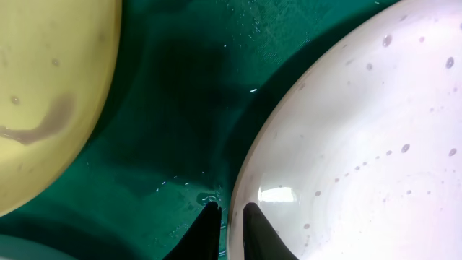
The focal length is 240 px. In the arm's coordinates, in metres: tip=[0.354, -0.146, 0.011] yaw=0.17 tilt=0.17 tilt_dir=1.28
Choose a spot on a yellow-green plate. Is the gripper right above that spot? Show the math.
Yellow-green plate: at (43, 94)
Going straight down, the gripper lands at: (228, 200)
Gap right in the picture ≈ -0.067 m
Gap up in the picture ≈ 0.048 m
Picture right, in the arm's axes = (cos(yaw), sin(yaw)) = (cos(0.17), sin(0.17)) = (0.986, 0.169)
Picture up, in the arm's axes = (-sin(yaw), cos(yaw)) = (-0.169, 0.986)
Move = gap right × picture right + gap up × picture up = -0.067 × (0.986, 0.169) + 0.048 × (-0.169, 0.986) = (-0.074, 0.036) m
New position = tip + move = (0.354, -0.146) + (-0.074, 0.036) = (0.280, -0.110) m
Distance to move = √((-0.074)² + 0.036²) = 0.082 m
Lined up (within 0.02 m)? 0.082 ≥ 0.02, so no
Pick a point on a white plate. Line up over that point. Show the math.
White plate: at (362, 130)
Going straight down, the gripper lands at: (228, 200)
Gap right in the picture ≈ 0.056 m
Gap up in the picture ≈ 0.032 m
Picture right, in the arm's axes = (cos(yaw), sin(yaw)) = (cos(0.17), sin(0.17)) = (0.986, 0.169)
Picture up, in the arm's axes = (-sin(yaw), cos(yaw)) = (-0.169, 0.986)
Move = gap right × picture right + gap up × picture up = 0.056 × (0.986, 0.169) + 0.032 × (-0.169, 0.986) = (0.050, 0.041) m
New position = tip + move = (0.354, -0.146) + (0.050, 0.041) = (0.404, -0.105) m
Distance to move = √(0.050² + 0.041²) = 0.065 m
Lined up to begin with (within 0.02 m)? 0.065 ≥ 0.02, so no
